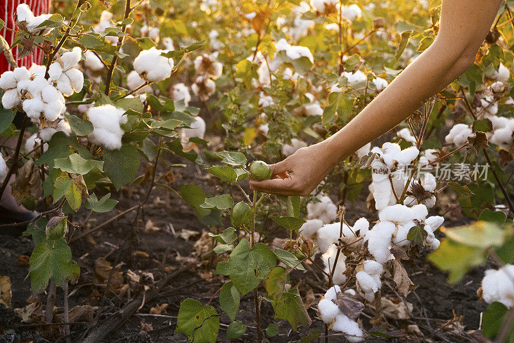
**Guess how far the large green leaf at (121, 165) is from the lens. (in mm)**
1260 mm

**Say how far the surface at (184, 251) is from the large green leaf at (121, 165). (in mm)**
471 mm

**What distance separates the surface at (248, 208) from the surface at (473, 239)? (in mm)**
486 mm

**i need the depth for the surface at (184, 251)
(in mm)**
1685 mm

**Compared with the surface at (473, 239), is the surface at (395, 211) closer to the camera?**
No

